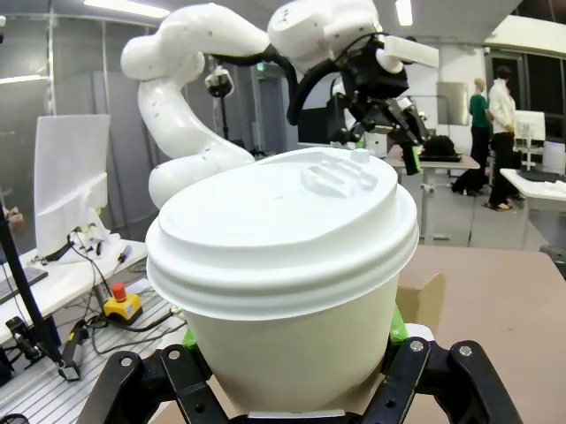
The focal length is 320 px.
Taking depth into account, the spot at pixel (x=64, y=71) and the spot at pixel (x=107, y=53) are 1.8 ft apart.
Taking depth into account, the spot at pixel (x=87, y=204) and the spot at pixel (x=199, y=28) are 2.3 ft apart.
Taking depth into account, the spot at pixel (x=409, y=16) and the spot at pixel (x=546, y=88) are 10.2 ft apart.
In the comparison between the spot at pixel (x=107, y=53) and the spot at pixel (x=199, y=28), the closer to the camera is the spot at pixel (x=199, y=28).
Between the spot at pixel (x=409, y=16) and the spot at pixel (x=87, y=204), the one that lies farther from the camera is the spot at pixel (x=409, y=16).
